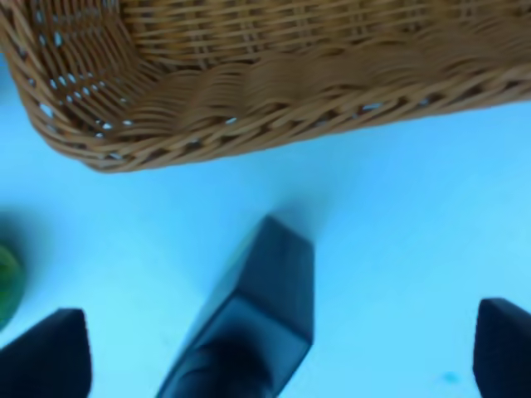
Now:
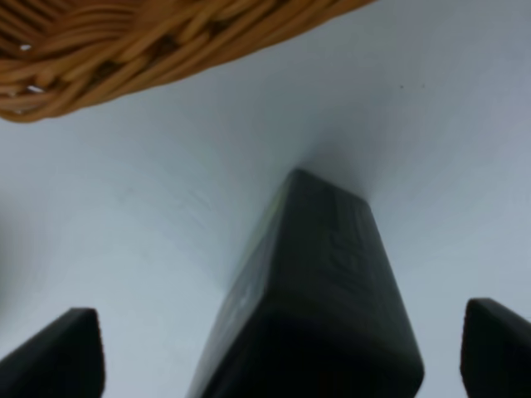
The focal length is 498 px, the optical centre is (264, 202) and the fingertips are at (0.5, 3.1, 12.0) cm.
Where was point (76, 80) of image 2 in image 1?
[142, 156]
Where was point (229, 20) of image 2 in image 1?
[233, 136]
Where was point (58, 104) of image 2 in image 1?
[128, 166]
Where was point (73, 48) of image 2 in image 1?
[140, 135]
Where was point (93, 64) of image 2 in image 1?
[153, 149]
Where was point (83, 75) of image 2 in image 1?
[146, 153]
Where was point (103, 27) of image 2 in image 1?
[159, 125]
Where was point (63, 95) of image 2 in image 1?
[132, 162]
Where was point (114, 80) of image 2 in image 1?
[163, 158]
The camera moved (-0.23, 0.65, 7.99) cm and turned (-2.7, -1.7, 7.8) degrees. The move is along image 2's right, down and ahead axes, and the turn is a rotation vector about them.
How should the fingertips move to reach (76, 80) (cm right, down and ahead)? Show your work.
Same point in image 1: (142, 156)
Lens distortion: small
Without the rotation = (142, 156) rotated by (2.7, 1.7, -7.8) degrees = (150, 149)
Shift in x = 150 - 76 = 74 px
Pixels from centre = 150 - 264 = -114 px
Depth = (focal length * move right - pixels from centre * move ahead) / shift = (498 * (-0.23) - (-114) * 7.99) / 74 = (-114.54 - (-910.86)) / 74 = 796.32 / 74 = 10.8 cm
Right of the camera = (x - centre x) * depth / focal length = (76 - 264) * 10.8 / 498 = -4.1 cm
Down from the camera = (y - centre y) * depth / focal length = (80 - 202) * 10.8 / 498 = -2.6 cm
From the fingertips = (right, down, depth) - fingertips = (-4.1, -2.6, 10.8) - (0.5, 3.1, 12.0) = (-4.6, -5.7, -1.2) cm
Between the fingers? no
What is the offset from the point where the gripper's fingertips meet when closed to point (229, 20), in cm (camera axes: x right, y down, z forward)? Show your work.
Same point in image 1: (233, 136)
Lens distortion: small
Without the rotation = (233, 136) rotated by (2.7, 1.7, -7.8) degrees = (237, 116)
Shift in y = 116 - 20 = 96 px
Pixels from centre = 116 - 202 = -86 px
Depth = (focal length * move down - pixels from centre * move ahead) / shift = (498 * 0.65 - (-86) * 7.99) / 96 = (323.7 - (-687.14)) / 96 = 1010.84 / 96 = 10.5 cm
Right of the camera = (x - centre x) * depth / focal length = (229 - 264) * 10.5 / 498 = -0.7 cm
Down from the camera = (y - centre y) * depth / focal length = (20 - 202) * 10.5 / 498 = -3.8 cm
From the fingertips = (right, down, depth) - fingertips = (-0.7, -3.8, 10.5) - (0.5, 3.1, 12.0) = (-1.2, -6.9, -1.5) cm
Between the fingers? no
